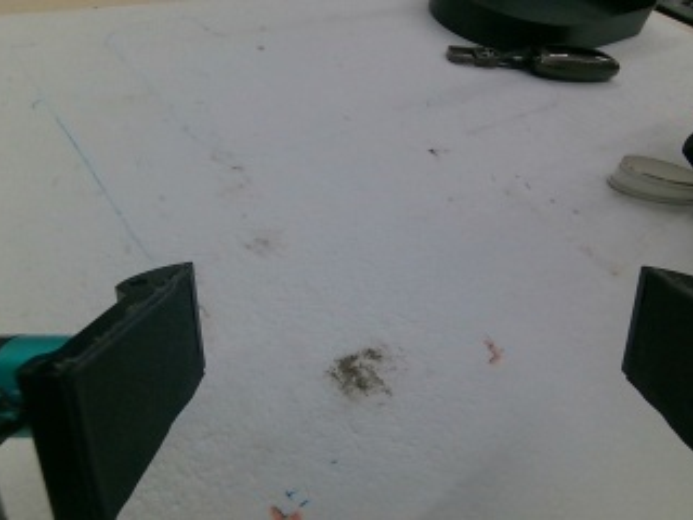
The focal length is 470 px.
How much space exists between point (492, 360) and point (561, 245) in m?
0.091

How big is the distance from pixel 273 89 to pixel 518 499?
0.264m

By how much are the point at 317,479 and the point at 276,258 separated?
93 millimetres

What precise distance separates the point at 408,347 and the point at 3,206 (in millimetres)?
175

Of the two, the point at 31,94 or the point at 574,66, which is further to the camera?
the point at 574,66

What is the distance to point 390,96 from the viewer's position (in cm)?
32.0

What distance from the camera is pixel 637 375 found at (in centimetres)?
9.6

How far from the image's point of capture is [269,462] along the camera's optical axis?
0.463ft

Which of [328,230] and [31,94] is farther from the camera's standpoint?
[31,94]

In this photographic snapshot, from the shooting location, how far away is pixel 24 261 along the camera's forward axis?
7.06 inches

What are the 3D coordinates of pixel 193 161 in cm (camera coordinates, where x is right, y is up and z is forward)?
(-7.7, 5.0, 24.0)

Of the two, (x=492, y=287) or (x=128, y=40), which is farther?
(x=128, y=40)

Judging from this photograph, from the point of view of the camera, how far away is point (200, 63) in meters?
0.313

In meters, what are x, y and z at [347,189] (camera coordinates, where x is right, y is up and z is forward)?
(0.001, 0.036, 0.243)

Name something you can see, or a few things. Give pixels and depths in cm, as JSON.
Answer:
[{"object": "strap", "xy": [659, 180], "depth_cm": 27.2}]

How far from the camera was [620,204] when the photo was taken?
27.1 centimetres

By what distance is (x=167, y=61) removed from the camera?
30.8 cm

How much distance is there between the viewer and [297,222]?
220mm
